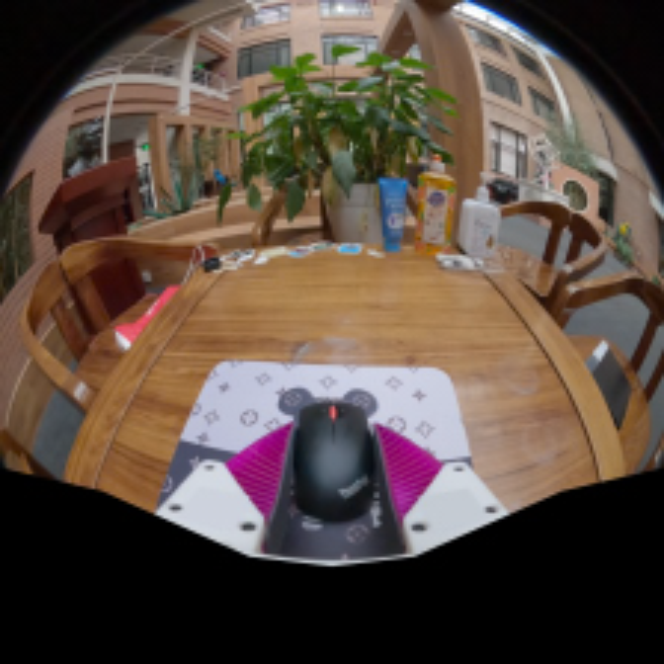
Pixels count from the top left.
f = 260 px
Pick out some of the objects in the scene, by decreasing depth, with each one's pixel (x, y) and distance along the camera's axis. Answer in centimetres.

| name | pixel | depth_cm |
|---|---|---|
| green potted plant | [206, 149] | 444.6 |
| white pump bottle | [478, 217] | 45.8 |
| blue tube | [392, 191] | 45.6 |
| white patterned mouse pad | [238, 401] | 23.5 |

